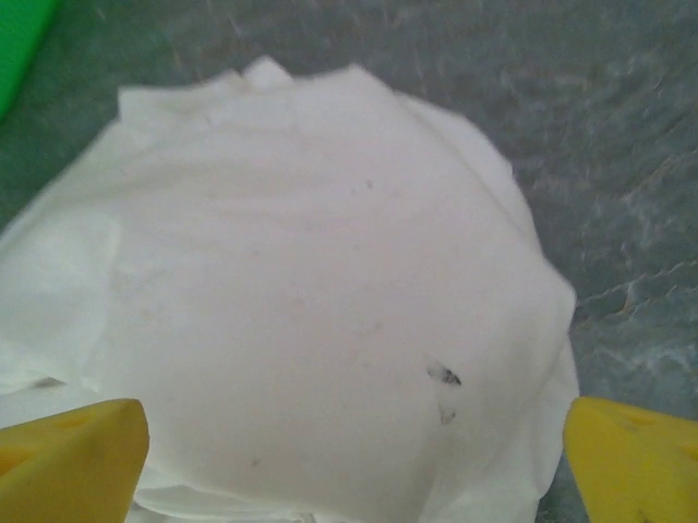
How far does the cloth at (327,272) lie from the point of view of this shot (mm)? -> ~159 mm
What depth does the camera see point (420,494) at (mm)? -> ~131 mm
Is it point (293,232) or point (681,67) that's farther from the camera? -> point (681,67)
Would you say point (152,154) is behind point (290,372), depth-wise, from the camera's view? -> yes
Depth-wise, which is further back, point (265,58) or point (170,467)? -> point (265,58)
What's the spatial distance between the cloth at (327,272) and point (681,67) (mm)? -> ~217 mm
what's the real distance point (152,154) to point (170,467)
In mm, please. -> ~155 mm
